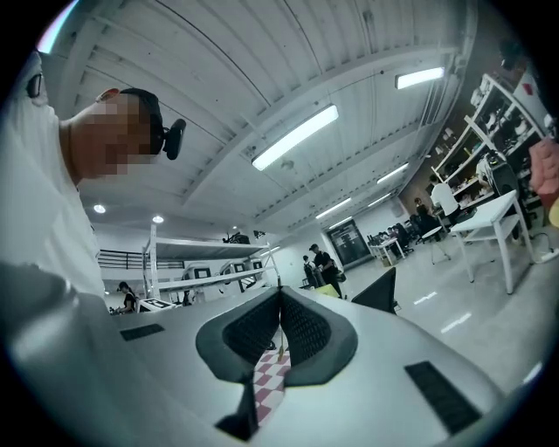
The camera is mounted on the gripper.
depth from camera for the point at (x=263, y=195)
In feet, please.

9

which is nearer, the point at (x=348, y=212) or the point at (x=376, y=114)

point at (x=376, y=114)

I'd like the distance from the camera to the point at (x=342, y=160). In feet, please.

9

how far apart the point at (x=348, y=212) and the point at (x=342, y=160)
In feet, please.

9

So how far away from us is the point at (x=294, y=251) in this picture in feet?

16

